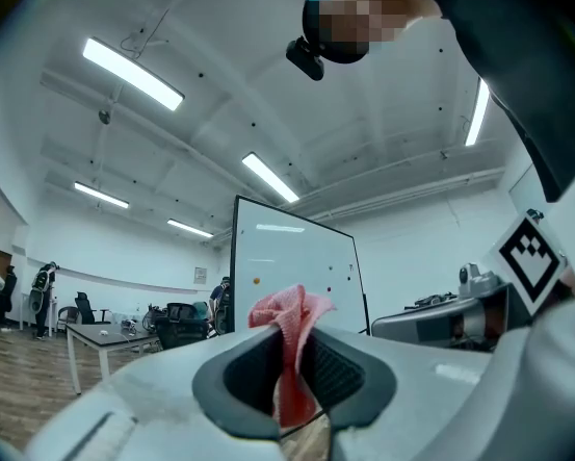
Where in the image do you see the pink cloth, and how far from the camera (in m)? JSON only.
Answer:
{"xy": [290, 318], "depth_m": 0.090}

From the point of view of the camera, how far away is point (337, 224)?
349.3 centimetres

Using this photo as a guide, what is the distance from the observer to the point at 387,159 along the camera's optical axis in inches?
117.20

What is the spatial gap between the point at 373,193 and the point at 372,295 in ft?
6.79

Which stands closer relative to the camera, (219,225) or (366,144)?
(366,144)

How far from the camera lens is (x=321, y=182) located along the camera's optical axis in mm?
3568

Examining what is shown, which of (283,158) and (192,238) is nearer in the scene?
(283,158)

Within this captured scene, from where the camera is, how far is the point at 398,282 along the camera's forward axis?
2.36 meters

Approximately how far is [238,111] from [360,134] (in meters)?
2.12

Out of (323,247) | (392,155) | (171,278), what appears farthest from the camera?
(171,278)

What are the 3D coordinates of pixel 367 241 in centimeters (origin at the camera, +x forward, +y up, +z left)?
(296.1, -21.4, -161.0)

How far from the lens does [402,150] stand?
269.9 centimetres

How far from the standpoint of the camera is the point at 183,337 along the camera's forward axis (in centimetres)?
105.3

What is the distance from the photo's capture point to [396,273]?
2439mm

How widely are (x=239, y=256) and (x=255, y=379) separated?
70.7 cm

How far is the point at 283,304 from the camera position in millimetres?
102

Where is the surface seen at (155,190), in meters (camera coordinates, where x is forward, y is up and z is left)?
(2.976, 0.972, 3.052)

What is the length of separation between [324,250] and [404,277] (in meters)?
2.24
